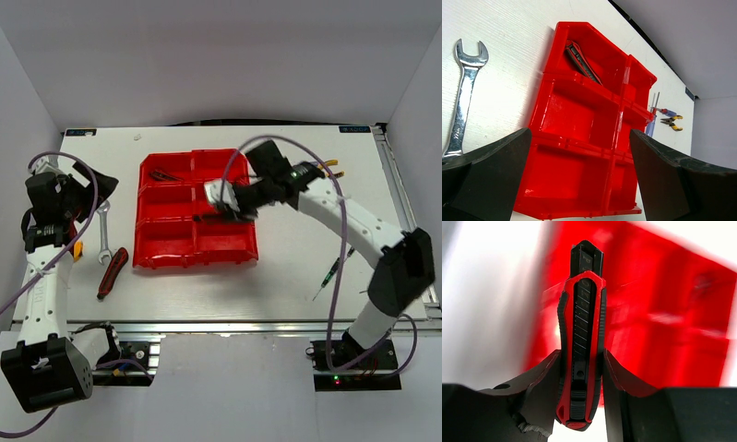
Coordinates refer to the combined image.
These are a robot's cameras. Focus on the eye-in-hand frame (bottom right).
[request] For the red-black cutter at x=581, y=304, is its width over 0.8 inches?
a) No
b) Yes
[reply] b
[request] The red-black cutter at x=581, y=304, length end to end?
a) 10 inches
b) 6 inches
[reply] b
